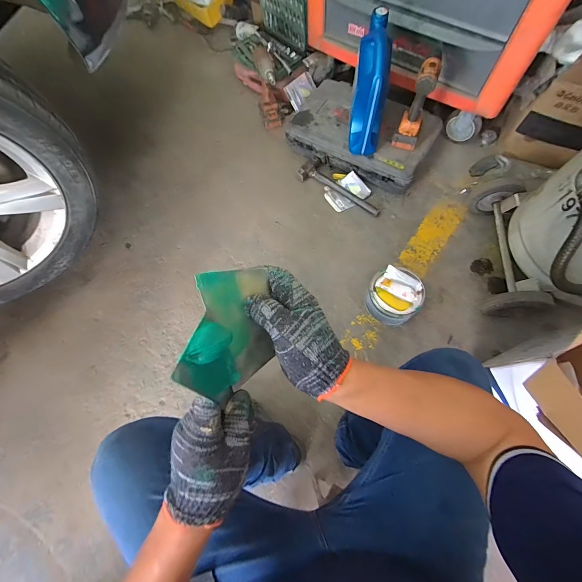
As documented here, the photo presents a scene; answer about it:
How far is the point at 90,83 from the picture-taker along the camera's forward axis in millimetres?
1185

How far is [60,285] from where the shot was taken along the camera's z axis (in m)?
0.958

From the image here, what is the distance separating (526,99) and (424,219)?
0.476 m

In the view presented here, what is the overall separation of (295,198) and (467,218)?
591 millimetres

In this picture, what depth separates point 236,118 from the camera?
119.9 centimetres

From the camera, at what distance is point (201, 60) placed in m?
1.329

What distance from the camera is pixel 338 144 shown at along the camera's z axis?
3.286ft

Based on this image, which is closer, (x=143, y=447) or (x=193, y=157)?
(x=143, y=447)

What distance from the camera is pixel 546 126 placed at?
3.051ft

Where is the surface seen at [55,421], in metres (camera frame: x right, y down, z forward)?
(-0.665, 0.368, 0.812)

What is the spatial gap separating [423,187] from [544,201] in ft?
1.352

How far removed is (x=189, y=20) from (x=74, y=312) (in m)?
1.432

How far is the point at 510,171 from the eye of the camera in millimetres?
1035

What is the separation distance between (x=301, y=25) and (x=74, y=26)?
0.841m

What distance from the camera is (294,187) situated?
1081mm

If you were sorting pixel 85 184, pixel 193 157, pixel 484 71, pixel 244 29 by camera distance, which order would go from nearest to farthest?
pixel 85 184
pixel 484 71
pixel 193 157
pixel 244 29

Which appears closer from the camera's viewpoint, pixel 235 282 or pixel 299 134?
pixel 235 282

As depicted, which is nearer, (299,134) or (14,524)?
(14,524)

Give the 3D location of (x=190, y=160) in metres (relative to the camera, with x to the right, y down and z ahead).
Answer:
(-0.389, -0.509, 1.120)

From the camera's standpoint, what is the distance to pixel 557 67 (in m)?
0.811

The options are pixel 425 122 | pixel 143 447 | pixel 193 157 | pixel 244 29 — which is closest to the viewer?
pixel 143 447

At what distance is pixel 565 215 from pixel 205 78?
1.427 metres

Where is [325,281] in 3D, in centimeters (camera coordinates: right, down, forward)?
(11.4, -3.0, 94.6)
